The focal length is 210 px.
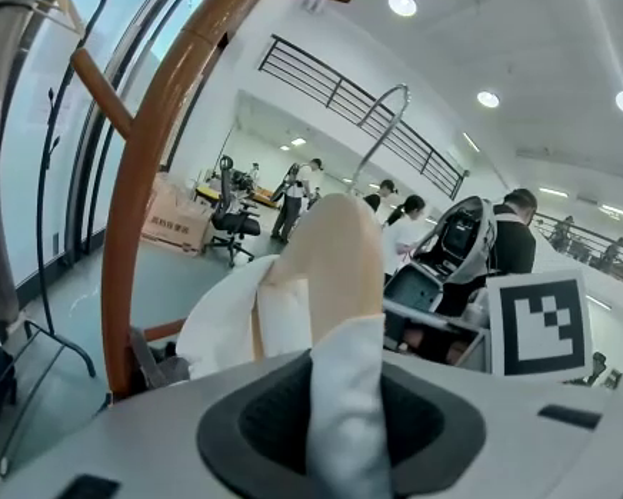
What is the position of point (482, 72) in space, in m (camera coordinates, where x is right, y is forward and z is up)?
(3.863, 3.189, 4.205)

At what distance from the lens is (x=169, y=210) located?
2032mm

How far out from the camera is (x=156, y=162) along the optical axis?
16.0 cm

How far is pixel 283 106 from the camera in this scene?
372.5 centimetres

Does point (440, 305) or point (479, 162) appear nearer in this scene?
point (440, 305)

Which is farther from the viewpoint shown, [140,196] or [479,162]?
[479,162]

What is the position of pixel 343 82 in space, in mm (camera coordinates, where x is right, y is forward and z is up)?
(602, 3820, 3551)

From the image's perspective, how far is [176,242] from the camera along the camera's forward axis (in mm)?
2174

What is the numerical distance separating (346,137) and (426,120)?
2.354m

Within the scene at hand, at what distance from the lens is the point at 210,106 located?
2489mm

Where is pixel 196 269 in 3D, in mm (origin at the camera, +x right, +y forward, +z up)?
(-1178, 2092, -204)

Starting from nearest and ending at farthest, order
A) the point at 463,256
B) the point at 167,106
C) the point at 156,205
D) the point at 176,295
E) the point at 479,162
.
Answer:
the point at 167,106 < the point at 463,256 < the point at 176,295 < the point at 156,205 < the point at 479,162

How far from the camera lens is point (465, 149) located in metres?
5.134

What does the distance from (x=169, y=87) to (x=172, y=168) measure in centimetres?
326.2

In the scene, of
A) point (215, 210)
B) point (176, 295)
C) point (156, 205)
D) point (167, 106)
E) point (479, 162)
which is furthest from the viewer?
point (479, 162)

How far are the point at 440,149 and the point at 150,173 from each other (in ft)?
21.801

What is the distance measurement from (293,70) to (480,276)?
4696mm

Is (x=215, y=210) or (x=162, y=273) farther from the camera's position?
(x=215, y=210)

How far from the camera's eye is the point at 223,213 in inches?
97.36

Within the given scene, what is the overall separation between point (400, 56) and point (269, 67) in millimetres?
3032

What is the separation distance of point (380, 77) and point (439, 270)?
5.071m

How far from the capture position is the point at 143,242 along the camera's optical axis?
2.030 metres

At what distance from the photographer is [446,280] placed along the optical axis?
0.827 meters
